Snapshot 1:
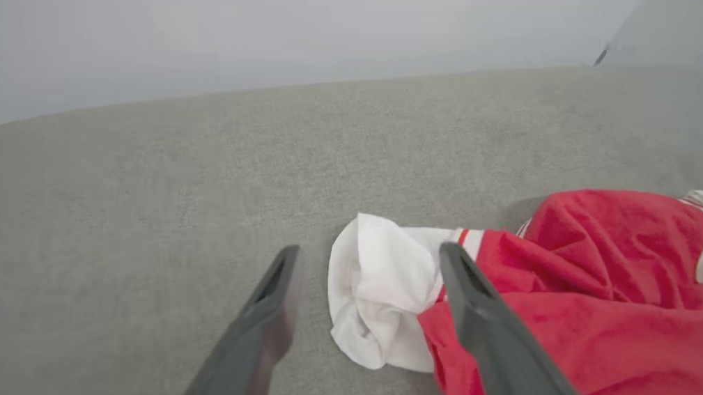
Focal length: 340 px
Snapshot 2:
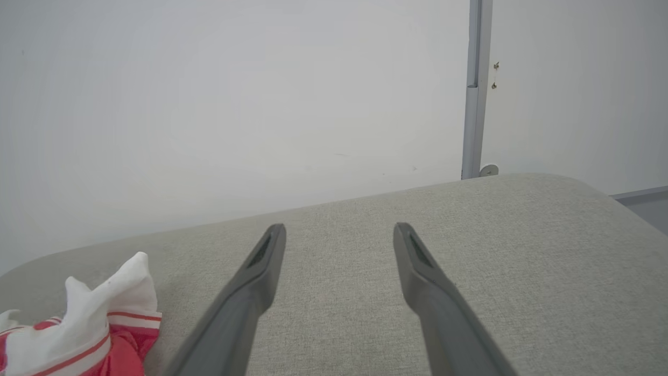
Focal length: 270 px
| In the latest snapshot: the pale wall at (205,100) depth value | 495 mm |
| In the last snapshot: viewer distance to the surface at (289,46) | 463 mm |
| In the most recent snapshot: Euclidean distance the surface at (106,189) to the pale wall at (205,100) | 311 mm |
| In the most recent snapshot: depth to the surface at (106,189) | 569 mm |
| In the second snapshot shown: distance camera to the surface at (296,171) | 574 mm |
